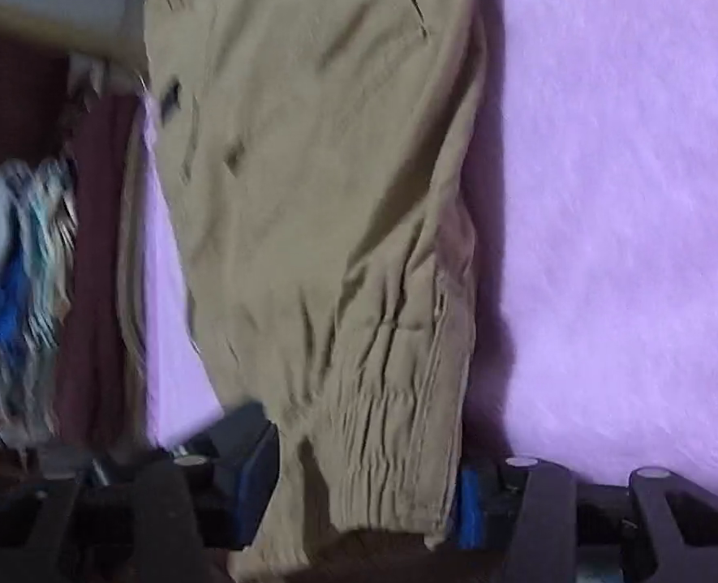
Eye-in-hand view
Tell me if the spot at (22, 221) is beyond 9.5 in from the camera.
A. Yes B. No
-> A
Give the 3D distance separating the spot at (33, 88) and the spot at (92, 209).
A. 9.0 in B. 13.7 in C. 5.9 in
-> A
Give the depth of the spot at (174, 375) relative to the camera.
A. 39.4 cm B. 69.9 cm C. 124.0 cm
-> A
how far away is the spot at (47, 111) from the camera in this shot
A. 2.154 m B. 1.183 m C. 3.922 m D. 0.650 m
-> D
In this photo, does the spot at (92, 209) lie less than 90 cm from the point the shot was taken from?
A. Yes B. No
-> A
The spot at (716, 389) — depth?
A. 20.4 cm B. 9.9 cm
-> B
